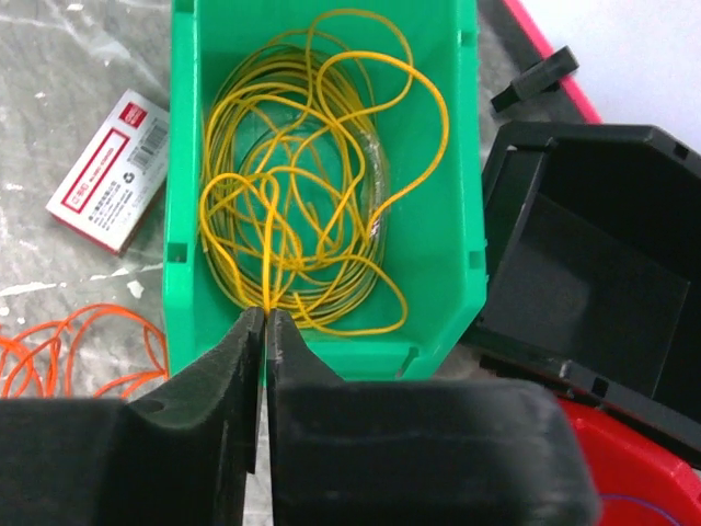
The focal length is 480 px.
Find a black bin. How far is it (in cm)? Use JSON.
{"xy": [610, 318], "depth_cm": 28.5}
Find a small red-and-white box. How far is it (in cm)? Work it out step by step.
Pixel: (101, 199)
Opposite edges: (80, 233), (162, 110)
Span in the image = sqrt((162 - 80)^2 + (233 - 110)^2) = 148 px
Real span ≈ 6.9 cm
Distance = focal length * real span / span in the image = 480 * 6.9 / 148 = 22.4 cm
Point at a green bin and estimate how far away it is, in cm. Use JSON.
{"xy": [433, 260], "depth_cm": 20.4}
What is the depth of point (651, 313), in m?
0.291
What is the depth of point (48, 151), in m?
0.230
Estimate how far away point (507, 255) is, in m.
0.228
